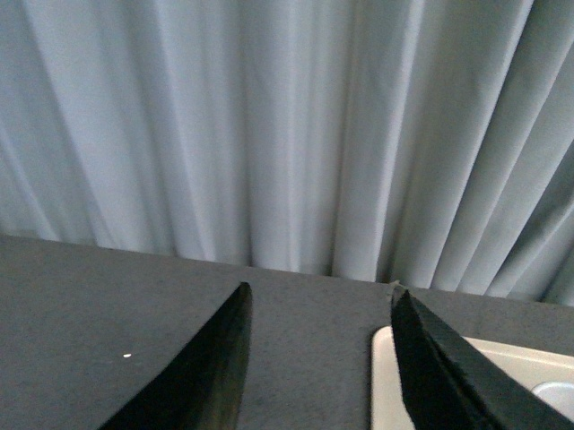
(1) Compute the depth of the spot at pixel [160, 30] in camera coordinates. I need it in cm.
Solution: Somewhere near 39.4 centimetres.
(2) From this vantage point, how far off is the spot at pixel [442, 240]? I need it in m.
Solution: Its depth is about 0.490 metres.
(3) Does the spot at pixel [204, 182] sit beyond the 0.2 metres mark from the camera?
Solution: yes
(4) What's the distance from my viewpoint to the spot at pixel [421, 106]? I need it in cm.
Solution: The camera is 42.9 centimetres from the spot at pixel [421, 106].
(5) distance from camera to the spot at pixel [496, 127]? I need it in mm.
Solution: Somewhere near 393 millimetres.
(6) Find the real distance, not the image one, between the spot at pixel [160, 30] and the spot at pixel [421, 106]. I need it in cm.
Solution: Around 31.4 centimetres.
